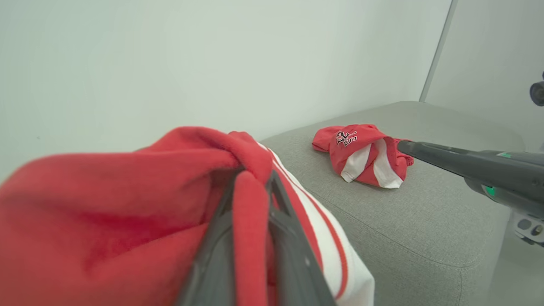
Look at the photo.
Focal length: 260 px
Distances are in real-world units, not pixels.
The distance separating the spot at pixel (476, 303) and the spot at pixel (81, 118) is roughly 714 mm.
The real-world distance between the spot at pixel (413, 58) and the spot at pixel (410, 25) is approximately 186 mm.
Looking at the spot at pixel (413, 58) and the spot at pixel (403, 291), the one further back is the spot at pixel (413, 58).
From the spot at pixel (403, 291) to the spot at pixel (243, 8) it is 626 mm.
The distance between the lens and the spot at pixel (410, 25) is 1120 mm.
